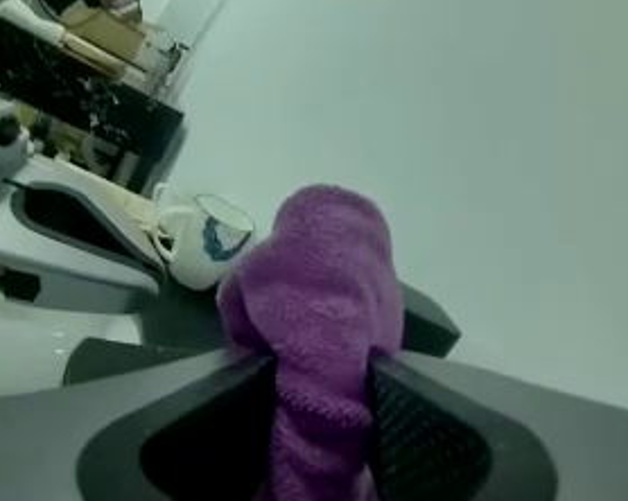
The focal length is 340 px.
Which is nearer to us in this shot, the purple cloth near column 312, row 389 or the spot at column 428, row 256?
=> The purple cloth near column 312, row 389 is closer.
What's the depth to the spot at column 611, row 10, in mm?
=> 142 millimetres from the camera.
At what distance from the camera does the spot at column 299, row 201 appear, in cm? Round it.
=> Roughly 11 centimetres from the viewpoint.
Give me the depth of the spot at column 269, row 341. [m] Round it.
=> It's 0.10 metres away.
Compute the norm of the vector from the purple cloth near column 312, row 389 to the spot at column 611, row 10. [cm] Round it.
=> 28 centimetres
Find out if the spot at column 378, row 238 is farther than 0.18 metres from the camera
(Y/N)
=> N
